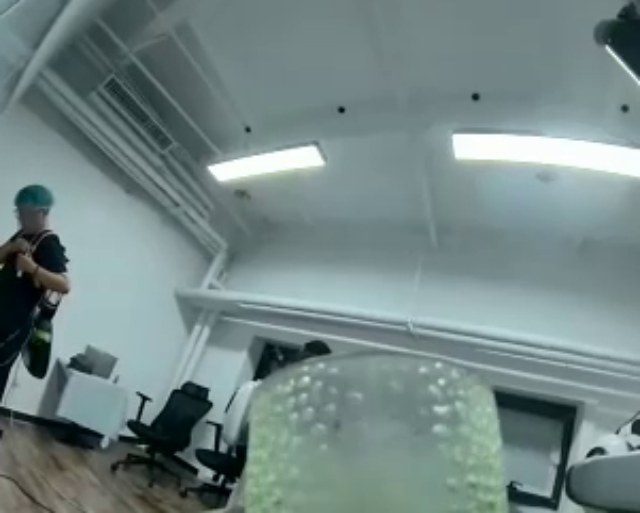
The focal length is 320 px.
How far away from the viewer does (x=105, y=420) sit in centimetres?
233.8

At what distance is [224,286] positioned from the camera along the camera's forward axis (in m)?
3.84

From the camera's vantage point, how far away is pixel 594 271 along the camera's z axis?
7.403ft

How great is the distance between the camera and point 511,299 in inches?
96.15

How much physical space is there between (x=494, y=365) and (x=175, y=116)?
3.70m

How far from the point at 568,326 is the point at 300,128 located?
279.3 cm

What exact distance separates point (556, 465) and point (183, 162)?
4.50 metres

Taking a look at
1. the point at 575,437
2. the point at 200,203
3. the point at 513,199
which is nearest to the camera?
the point at 575,437

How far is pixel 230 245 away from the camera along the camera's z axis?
3994mm

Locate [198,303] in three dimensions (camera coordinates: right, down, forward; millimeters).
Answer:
(-1376, 481, 3591)

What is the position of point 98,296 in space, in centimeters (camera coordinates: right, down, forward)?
(-211.9, 27.2, 286.0)

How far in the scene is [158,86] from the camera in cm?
248.3

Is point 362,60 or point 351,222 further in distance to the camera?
point 351,222

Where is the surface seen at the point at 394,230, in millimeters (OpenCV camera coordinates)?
(758, -281, 3333)

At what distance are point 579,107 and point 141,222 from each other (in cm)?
382.7

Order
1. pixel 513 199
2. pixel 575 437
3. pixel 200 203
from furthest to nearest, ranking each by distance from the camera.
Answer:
pixel 200 203, pixel 513 199, pixel 575 437

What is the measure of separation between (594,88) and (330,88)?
180.6 cm

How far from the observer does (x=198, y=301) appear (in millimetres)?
3561

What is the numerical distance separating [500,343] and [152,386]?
3.49 meters

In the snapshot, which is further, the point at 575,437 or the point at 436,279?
the point at 436,279

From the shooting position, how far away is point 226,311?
3.65 m

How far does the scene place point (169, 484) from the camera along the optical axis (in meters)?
2.24

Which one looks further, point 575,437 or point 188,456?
point 188,456
